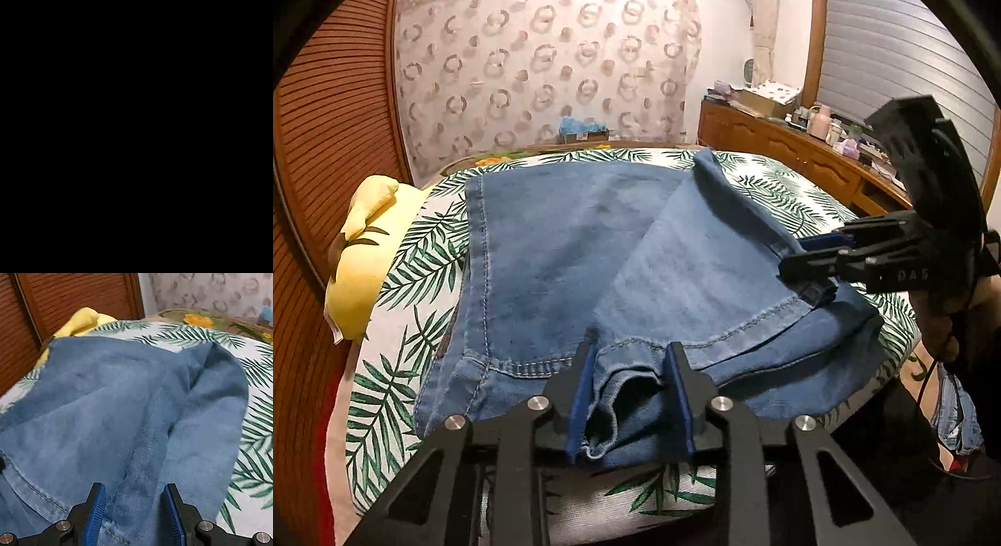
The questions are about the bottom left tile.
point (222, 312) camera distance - 1.765 m.
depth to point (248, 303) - 1.529 m.
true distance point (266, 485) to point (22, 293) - 0.969 m.
